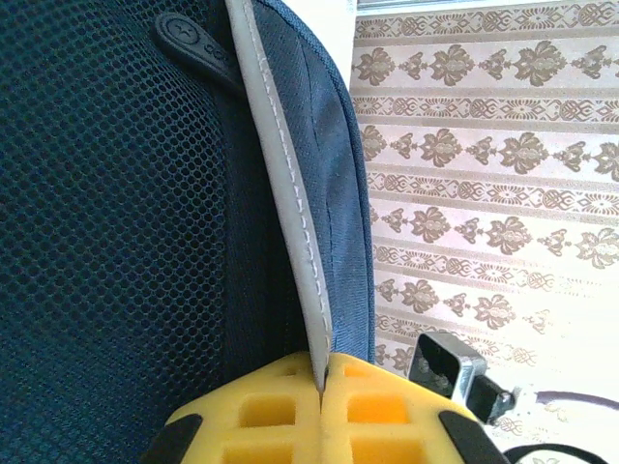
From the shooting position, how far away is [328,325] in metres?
0.074

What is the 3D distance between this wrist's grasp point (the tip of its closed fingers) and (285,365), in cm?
1.6

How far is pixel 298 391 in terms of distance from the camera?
0.070 metres

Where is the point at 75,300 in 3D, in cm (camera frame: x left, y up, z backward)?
(4.4, -1.2, -6.9)

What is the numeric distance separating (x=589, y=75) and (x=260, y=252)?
27.52 inches

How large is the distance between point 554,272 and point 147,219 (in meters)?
0.715

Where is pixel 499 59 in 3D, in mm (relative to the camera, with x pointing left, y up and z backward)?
(-311, 289, -621)

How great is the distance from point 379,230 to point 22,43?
703 mm

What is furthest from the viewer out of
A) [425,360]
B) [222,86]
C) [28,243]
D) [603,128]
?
[603,128]

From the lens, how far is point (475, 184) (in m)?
0.664

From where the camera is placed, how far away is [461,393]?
226 millimetres

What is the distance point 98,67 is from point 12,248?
3.8cm

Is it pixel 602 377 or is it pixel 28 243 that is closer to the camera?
pixel 28 243

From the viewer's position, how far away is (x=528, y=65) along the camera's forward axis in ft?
1.988

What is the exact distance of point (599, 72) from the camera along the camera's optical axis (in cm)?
57.1

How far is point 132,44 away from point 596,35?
0.723 m

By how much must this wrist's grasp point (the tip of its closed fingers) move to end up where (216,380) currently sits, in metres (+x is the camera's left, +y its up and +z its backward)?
(0.023, 0.002, 0.011)

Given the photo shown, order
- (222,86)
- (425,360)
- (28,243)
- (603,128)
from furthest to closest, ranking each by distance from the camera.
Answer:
(603,128), (425,360), (222,86), (28,243)

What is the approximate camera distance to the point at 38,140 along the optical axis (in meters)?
0.066

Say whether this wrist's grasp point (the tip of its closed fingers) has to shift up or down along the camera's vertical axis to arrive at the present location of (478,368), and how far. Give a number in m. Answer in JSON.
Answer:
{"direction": "down", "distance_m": 0.047}

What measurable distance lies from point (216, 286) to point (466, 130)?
668 millimetres

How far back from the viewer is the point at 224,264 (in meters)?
0.088

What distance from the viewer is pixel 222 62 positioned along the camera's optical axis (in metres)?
0.091

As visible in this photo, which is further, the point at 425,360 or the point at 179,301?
the point at 425,360

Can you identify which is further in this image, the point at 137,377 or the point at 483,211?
the point at 483,211

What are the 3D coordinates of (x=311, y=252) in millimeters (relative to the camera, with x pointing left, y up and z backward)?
(0, -4, -75)

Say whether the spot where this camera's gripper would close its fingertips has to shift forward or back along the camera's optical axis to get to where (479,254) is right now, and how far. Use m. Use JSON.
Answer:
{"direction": "forward", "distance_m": 0.583}
